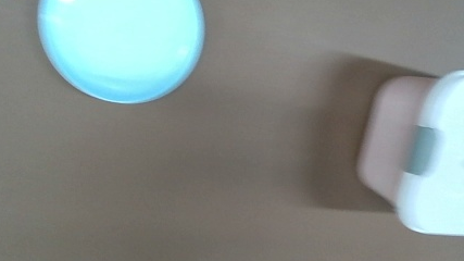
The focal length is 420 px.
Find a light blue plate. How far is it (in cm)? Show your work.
Position in the image: (121, 22)
Edges: (38, 23), (203, 23)
Size in pixels = 203 - 38 = 165 px
Physical size ≈ 19.2 cm
Depth = focal length · physical size / size in pixels = 420 · 19.2 / 165 = 48.9 cm
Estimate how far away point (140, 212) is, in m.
0.592
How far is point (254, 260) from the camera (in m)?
0.688
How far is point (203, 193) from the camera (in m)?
0.623
